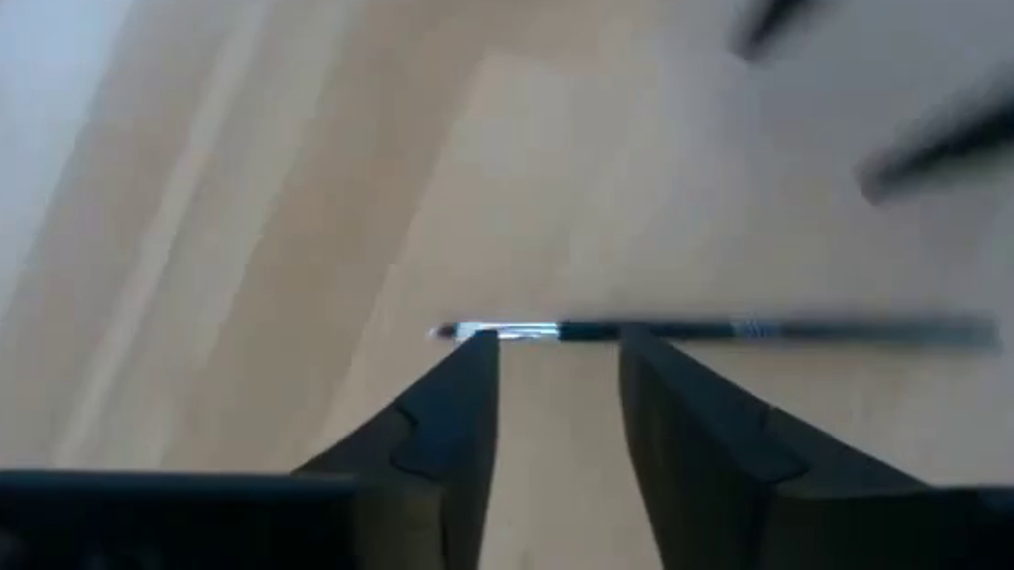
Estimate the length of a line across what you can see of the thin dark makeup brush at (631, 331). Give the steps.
True size ~ 14.8 cm
Edge pixels: (430, 331), (996, 331)
Apparent size = 996 - 430 = 566 px
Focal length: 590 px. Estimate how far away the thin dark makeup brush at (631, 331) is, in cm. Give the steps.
Distance = focal length * true size / apparent size = 590 * 14.8 / 566 = 15.4 cm
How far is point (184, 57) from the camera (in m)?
0.21
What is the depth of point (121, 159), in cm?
21.5
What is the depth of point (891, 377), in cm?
14.9
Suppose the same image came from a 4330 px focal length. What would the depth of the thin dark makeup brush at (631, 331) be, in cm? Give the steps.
Distance = focal length * true size / apparent size = 4330 * 14.8 / 566 = 113.2 cm
